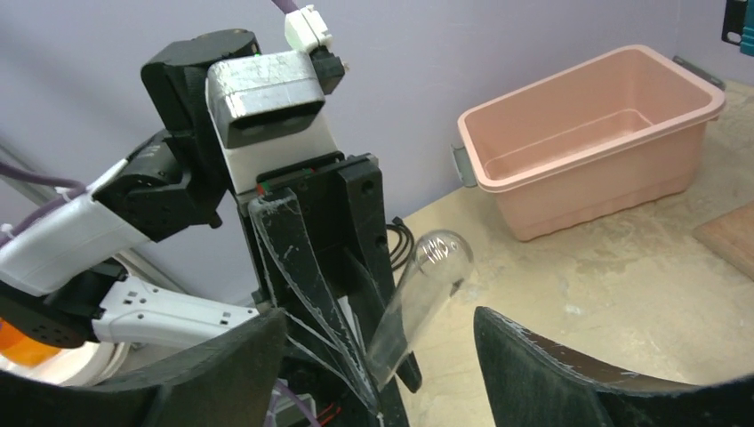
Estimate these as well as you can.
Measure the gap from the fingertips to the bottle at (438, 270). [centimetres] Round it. about 4 cm
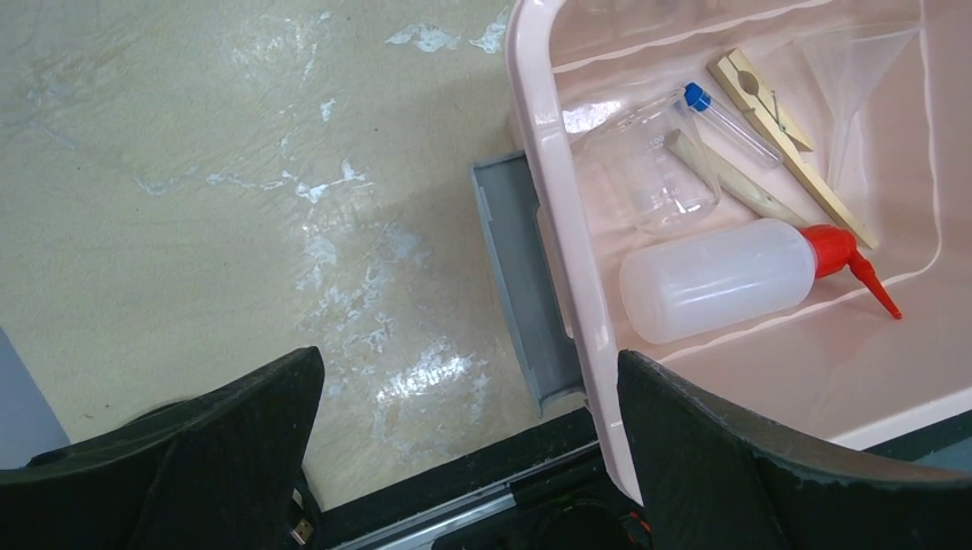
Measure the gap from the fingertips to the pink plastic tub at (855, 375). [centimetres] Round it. about 22 cm
